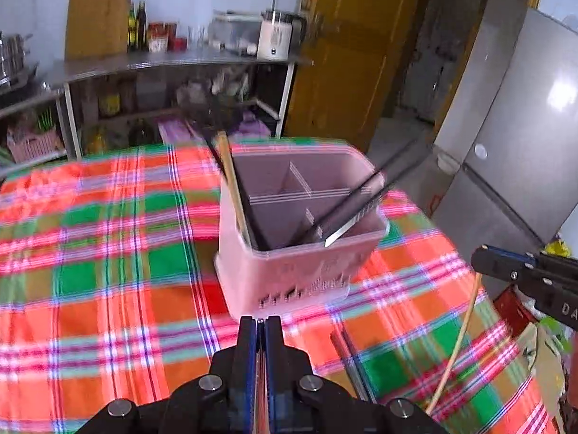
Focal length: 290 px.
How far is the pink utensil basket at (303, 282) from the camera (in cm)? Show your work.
Real size ≈ 16.6 cm
Edge pixels: (296, 147), (305, 306)
Size in pixels = √((305 - 296)² + (306 - 147)²) = 159 px
Distance = focal length × real size / size in pixels = 290 × 16.6 / 159 = 30.3 cm
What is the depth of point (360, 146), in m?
2.04
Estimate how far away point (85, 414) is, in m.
0.20
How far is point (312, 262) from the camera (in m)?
0.25
